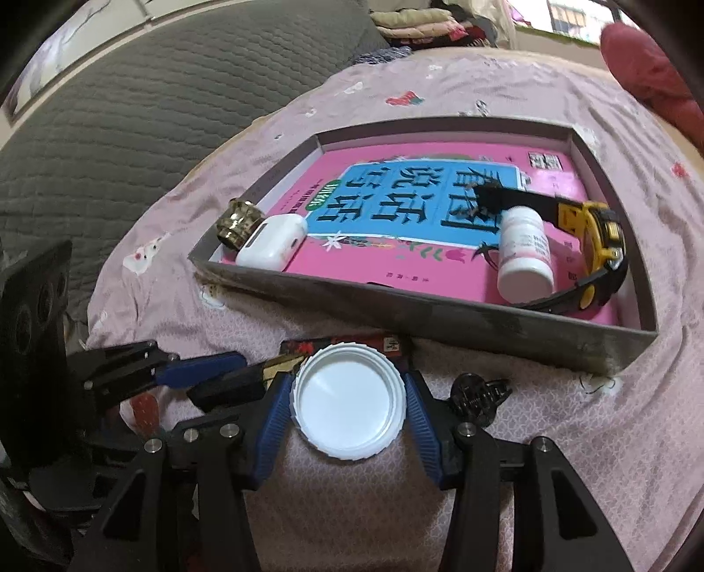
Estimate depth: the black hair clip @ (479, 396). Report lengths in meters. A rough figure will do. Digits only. 0.09
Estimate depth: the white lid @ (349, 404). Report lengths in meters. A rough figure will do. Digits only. 0.11
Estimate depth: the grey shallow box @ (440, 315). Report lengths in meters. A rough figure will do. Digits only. 0.10
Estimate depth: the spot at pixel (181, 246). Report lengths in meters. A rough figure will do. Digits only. 0.28
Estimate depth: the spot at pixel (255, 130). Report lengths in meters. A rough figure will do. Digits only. 0.55
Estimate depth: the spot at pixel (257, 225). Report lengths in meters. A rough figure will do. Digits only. 0.21
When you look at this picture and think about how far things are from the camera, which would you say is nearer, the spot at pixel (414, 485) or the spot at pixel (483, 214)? spot at pixel (414, 485)
